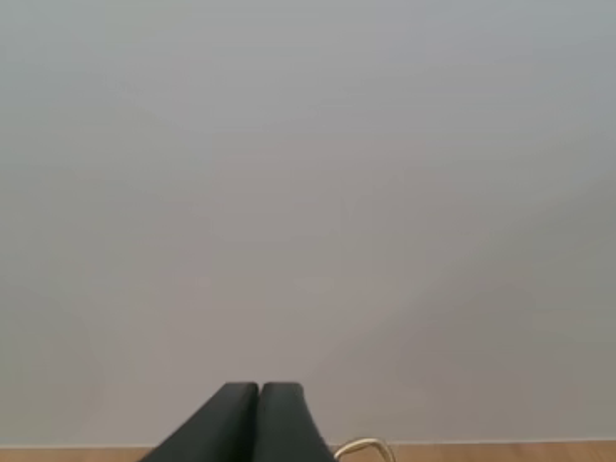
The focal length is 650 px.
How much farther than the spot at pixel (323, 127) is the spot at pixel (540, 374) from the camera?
It's 0.090 metres farther away.
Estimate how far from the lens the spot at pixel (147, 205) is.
0.545 metres from the camera.
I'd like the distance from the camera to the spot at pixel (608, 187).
Close to 0.533 metres.
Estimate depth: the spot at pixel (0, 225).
0.554 metres from the camera.
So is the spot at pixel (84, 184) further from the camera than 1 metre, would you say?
No.
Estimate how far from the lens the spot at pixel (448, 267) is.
It's 0.563 metres away.
